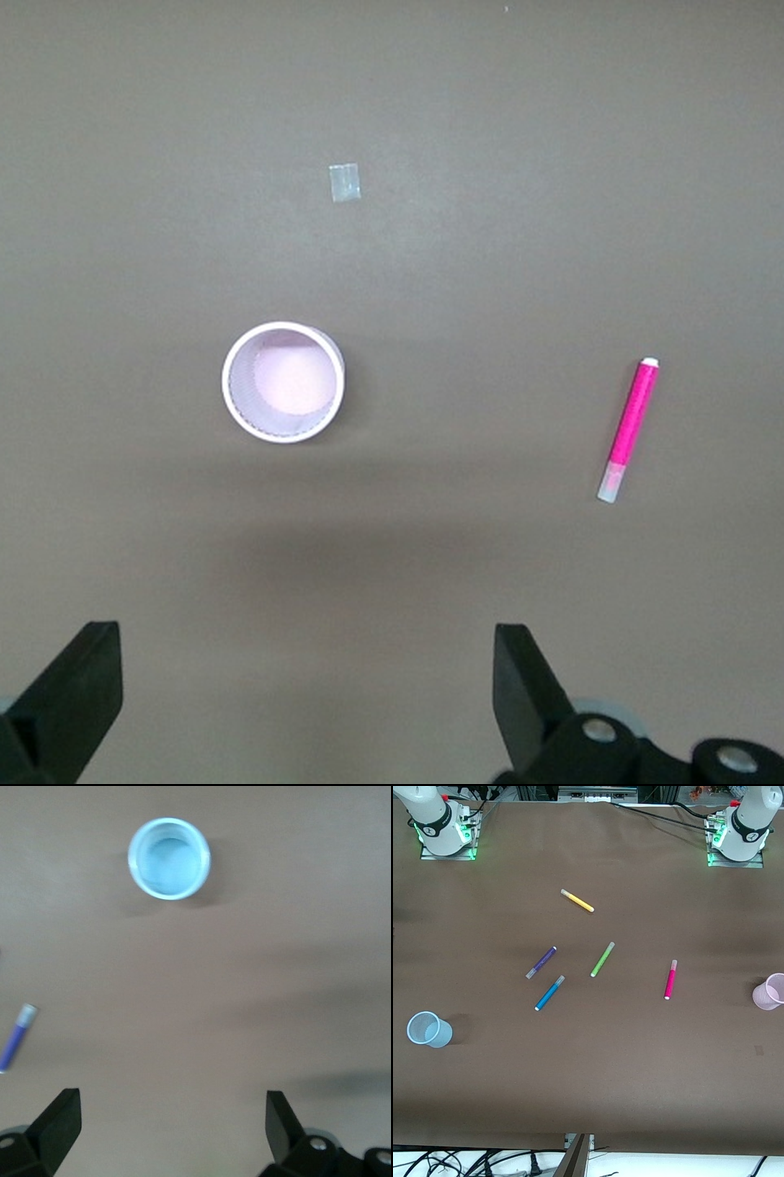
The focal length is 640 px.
I'm trying to aim at the small pale scrap at <345, 183> — tell me the sideways and up/down shift. Reply in plain English.
That's 0.6 centimetres to the right and 21.1 centimetres up.
What's the camera depth reading for the small pale scrap at <345, 183>? Reply in plain English.
Close to 53.6 centimetres.
